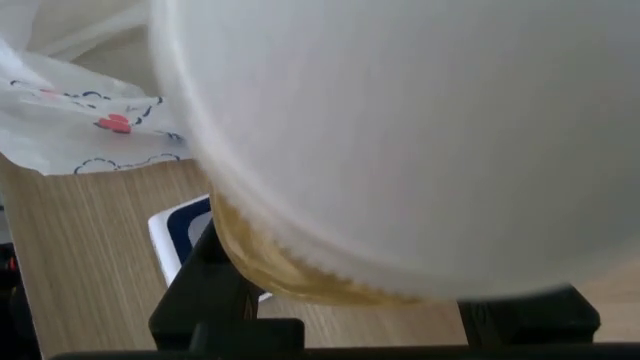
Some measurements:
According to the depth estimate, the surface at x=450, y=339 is 33cm from the camera.
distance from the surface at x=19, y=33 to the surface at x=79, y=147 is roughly 13cm
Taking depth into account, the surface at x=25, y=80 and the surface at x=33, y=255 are 13cm apart.
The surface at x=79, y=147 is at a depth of 26cm.
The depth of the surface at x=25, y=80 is 23cm.
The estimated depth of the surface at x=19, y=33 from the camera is 29cm.
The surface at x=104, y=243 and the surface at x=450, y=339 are 34cm apart.
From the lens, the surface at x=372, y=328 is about 31cm away.
